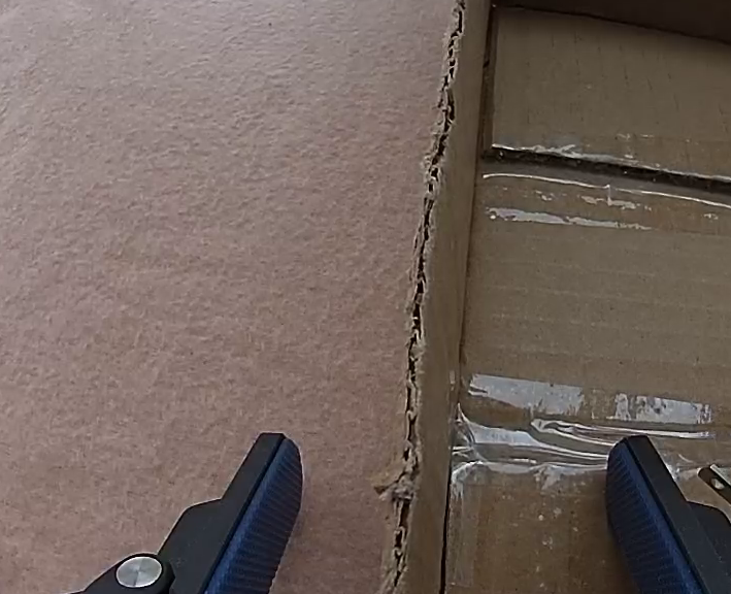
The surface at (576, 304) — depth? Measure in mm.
147 millimetres
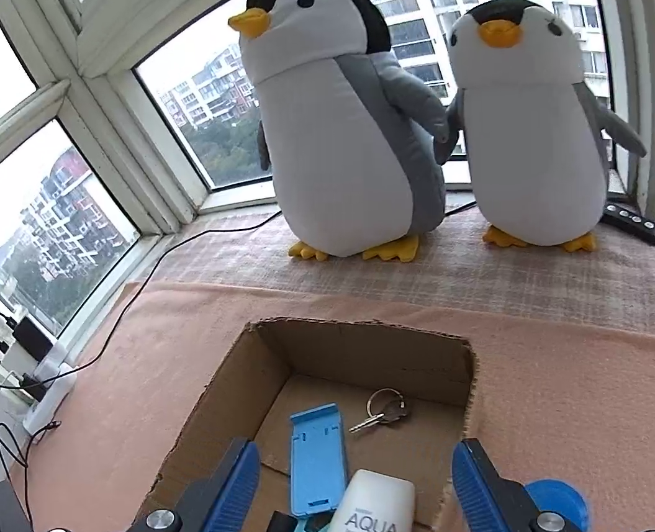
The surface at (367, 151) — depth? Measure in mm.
322 millimetres
